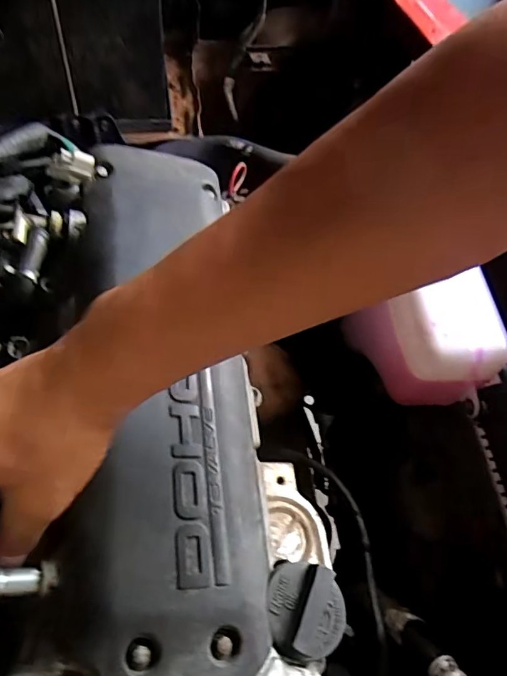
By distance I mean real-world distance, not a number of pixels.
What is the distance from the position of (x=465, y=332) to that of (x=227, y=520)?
0.801ft

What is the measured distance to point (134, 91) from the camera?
2.043 feet

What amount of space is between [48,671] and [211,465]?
0.13 meters

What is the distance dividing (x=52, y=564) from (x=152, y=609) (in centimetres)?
6.0

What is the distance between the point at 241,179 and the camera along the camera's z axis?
21.68 inches

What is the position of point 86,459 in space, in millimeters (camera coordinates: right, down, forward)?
(-79, 58, 227)

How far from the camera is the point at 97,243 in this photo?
357mm

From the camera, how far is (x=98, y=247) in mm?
356

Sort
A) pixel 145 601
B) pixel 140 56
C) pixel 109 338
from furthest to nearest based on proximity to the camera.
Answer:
pixel 140 56 > pixel 145 601 > pixel 109 338

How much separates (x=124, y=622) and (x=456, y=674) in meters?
0.26

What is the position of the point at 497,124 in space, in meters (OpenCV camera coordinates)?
(0.088, -0.077, 0.192)

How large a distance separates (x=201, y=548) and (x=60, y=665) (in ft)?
0.29

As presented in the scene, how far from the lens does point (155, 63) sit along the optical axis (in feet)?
1.96

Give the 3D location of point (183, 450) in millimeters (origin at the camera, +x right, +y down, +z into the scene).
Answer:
(-43, 69, 294)

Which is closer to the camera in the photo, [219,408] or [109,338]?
[109,338]

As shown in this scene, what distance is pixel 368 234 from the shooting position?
0.690ft

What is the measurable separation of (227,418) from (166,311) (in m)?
0.13

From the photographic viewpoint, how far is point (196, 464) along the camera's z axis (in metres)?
0.29

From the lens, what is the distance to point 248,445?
317 millimetres

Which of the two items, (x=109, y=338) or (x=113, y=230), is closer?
(x=109, y=338)

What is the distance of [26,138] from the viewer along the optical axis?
40.3 centimetres

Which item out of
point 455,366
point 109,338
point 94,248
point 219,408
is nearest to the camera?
point 109,338

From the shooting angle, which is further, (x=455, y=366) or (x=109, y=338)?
(x=455, y=366)
